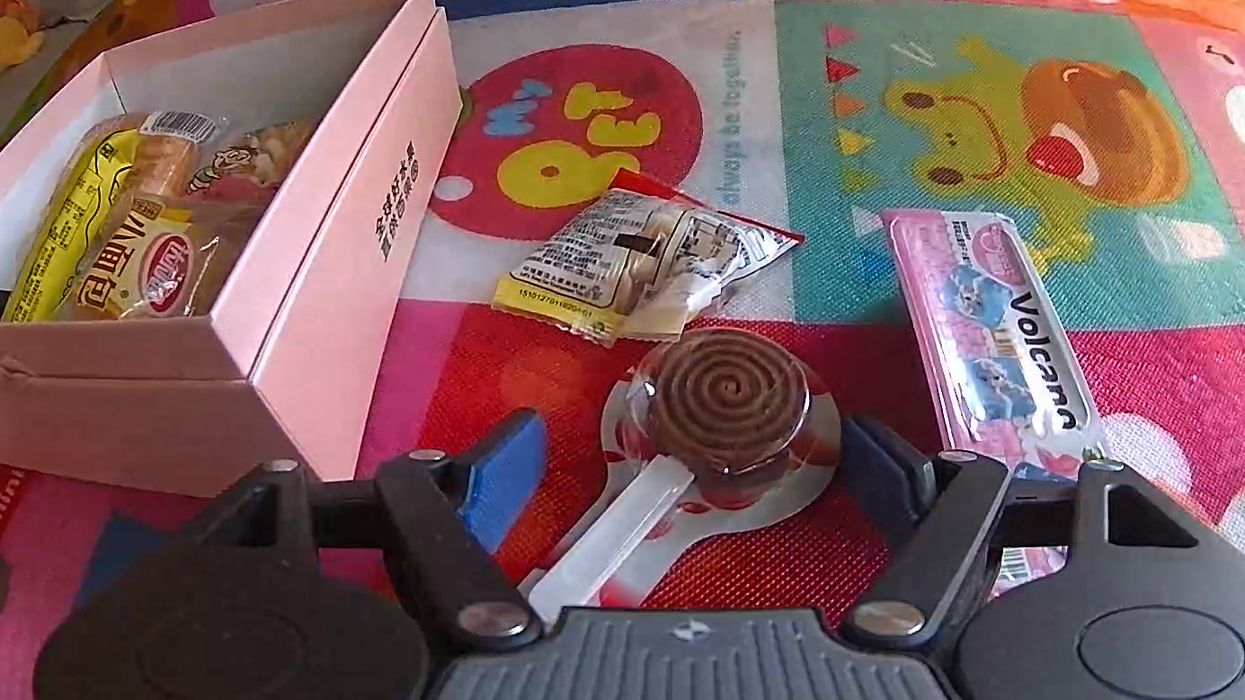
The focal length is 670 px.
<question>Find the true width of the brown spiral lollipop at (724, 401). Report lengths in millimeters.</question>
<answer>41 mm</answer>
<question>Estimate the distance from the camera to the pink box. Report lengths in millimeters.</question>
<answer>114 mm</answer>
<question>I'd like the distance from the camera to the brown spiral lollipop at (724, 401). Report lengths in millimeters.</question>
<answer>156 mm</answer>
